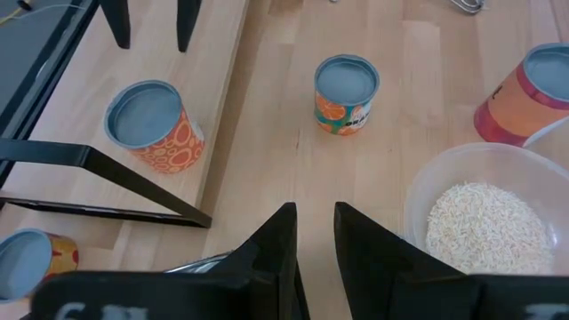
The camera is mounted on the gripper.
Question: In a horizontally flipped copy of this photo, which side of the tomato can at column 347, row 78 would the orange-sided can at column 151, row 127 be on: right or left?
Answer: right

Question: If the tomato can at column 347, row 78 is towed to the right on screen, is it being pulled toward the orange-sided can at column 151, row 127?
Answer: no

